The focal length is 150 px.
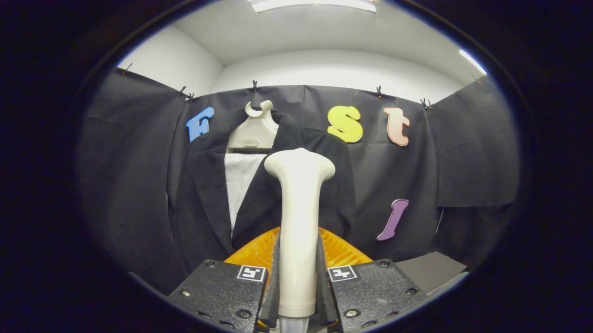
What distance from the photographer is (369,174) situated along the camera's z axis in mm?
711

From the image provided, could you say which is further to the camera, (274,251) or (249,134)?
(249,134)

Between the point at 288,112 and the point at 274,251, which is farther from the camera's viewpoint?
the point at 288,112

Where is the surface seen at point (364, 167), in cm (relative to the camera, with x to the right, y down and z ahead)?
(32.9, -0.9, 72.0)

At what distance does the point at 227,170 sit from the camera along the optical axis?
280 millimetres

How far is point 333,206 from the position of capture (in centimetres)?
25.6

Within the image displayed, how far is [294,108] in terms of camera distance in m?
0.801

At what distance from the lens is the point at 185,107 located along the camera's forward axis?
0.852 metres

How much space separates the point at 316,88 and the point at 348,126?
0.371 m

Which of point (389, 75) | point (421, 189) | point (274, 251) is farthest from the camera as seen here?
point (389, 75)

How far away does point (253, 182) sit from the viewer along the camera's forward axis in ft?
0.819

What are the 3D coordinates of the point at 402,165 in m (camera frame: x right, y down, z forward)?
(0.573, -0.022, 0.701)

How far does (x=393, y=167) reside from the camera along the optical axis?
27.66 inches

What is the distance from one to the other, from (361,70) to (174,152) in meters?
1.574

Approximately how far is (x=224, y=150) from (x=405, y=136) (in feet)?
2.938

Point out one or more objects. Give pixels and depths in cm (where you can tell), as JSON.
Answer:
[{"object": "black suit jacket", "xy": [208, 199], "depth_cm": 25.3}, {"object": "cream hanger", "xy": [254, 129]}, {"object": "cream garment steamer", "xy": [299, 217], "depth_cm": 11.9}]

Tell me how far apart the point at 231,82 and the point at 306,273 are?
1.765 meters

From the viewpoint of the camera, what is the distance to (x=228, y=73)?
126.4cm
